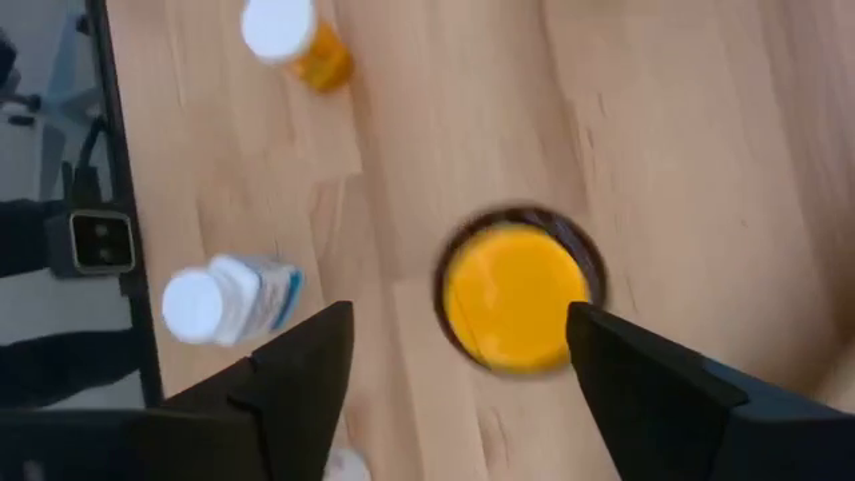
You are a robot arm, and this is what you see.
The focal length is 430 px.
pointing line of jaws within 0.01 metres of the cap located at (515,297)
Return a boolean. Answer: false
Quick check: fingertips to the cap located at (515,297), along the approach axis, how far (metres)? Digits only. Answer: 0.028
